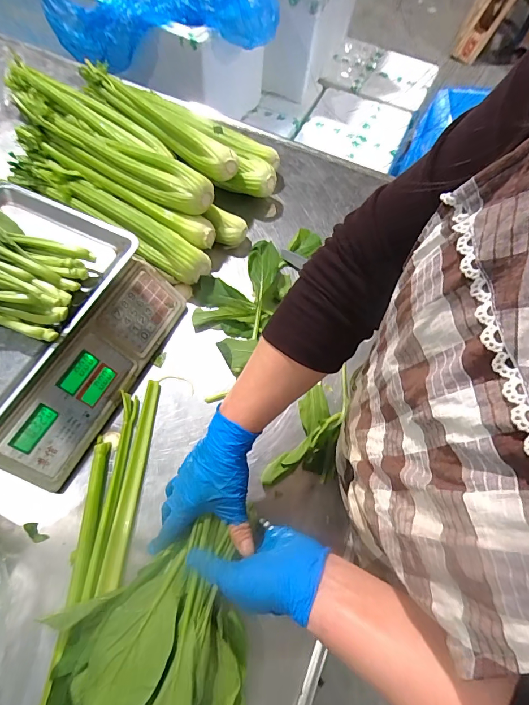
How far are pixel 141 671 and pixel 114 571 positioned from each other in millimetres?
111

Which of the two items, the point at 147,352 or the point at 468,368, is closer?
the point at 468,368

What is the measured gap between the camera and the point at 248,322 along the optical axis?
62.1 centimetres

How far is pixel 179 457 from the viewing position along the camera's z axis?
521 mm

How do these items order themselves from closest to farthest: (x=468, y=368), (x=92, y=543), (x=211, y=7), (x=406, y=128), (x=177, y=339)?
1. (x=468, y=368)
2. (x=92, y=543)
3. (x=177, y=339)
4. (x=211, y=7)
5. (x=406, y=128)

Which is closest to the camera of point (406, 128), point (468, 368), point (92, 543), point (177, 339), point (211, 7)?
point (468, 368)

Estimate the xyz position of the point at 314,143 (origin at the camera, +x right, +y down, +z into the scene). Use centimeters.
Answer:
(18.5, -77.4, 140.9)

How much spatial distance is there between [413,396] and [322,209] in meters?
0.611

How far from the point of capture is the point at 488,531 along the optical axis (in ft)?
0.638

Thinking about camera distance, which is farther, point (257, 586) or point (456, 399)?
point (257, 586)

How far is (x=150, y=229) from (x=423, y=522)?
571mm

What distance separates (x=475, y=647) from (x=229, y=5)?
1363 mm

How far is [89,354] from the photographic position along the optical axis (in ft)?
1.704

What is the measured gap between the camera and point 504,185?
0.196m

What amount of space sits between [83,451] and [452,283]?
0.488 m

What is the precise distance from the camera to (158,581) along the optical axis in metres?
0.411

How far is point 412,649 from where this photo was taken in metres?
0.280

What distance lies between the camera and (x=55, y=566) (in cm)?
45.5

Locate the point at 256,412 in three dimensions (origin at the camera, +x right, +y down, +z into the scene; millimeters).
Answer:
(-8, 60, 383)

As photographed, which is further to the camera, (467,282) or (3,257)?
(3,257)

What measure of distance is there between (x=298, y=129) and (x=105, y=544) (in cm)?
144.6

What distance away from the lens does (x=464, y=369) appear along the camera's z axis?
21.6 centimetres

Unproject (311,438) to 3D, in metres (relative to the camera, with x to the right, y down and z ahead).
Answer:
(0.067, 0.122, 0.540)
